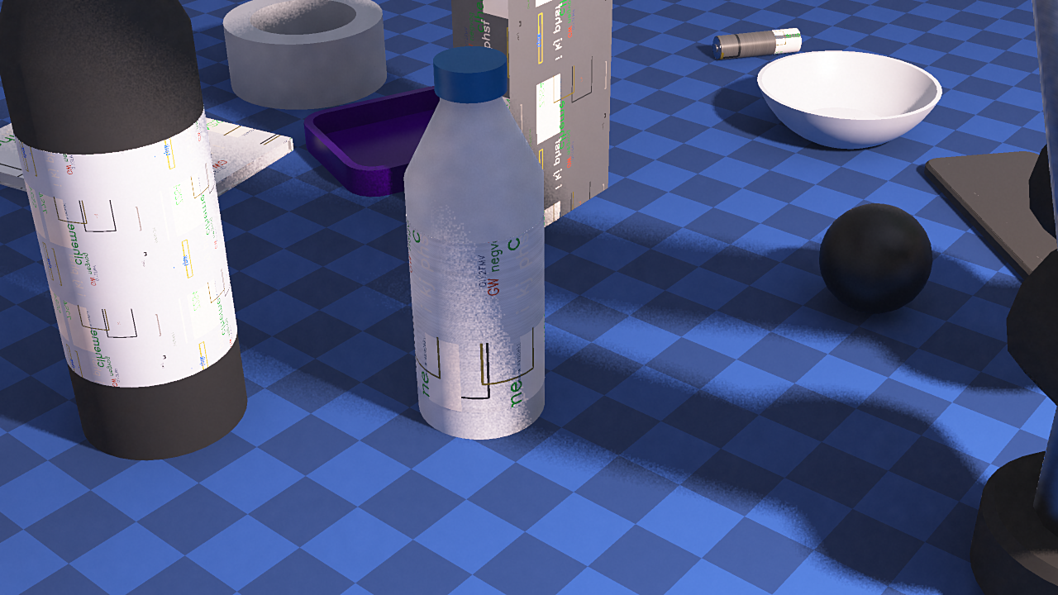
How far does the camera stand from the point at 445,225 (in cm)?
54.3

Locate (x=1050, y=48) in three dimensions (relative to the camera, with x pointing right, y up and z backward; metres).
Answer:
(0.153, 0.073, -0.385)

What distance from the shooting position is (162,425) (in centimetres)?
57.9

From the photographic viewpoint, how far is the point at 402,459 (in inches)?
23.07

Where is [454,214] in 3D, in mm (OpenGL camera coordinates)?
(-31, 34, -539)

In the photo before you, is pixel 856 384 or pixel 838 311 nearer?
pixel 856 384

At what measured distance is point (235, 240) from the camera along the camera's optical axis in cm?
76.1

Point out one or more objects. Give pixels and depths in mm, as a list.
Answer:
- phone (996, 202): 774 mm
- ball (875, 258): 651 mm

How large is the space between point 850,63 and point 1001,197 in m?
0.177

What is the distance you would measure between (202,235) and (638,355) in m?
0.224

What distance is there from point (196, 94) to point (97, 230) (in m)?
0.067

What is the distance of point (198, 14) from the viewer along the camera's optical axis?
109.7 centimetres

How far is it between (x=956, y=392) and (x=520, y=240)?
230 mm

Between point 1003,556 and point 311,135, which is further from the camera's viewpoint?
point 311,135

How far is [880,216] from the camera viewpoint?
0.658m

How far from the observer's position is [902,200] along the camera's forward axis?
79.6cm

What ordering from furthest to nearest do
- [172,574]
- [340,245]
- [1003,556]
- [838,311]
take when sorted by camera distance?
[340,245], [838,311], [172,574], [1003,556]

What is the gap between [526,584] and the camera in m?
0.518
